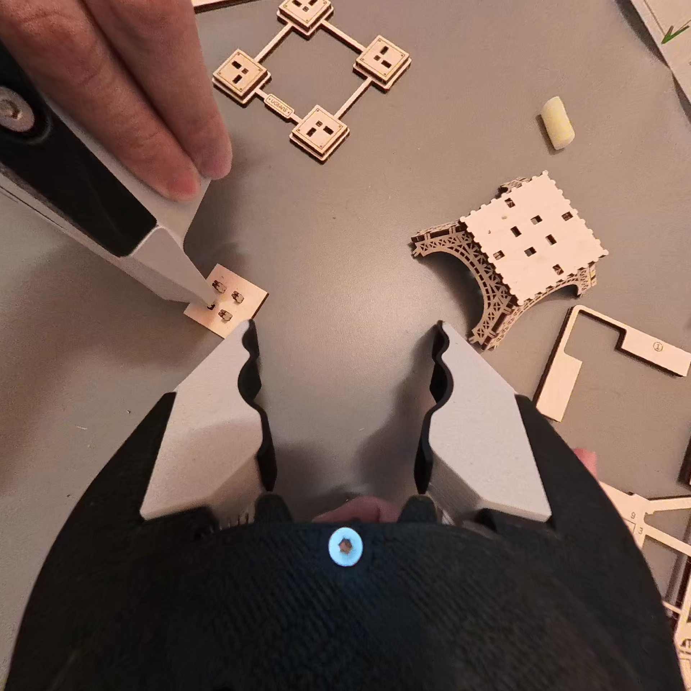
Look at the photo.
What's the depth of the surface at (214, 407) in this frame?
82 mm

Find the real distance, not the image one, between the surface at (287, 16) and the surface at (392, 404).
234 mm

The surface at (287, 16) is how far from the camera?
172 mm

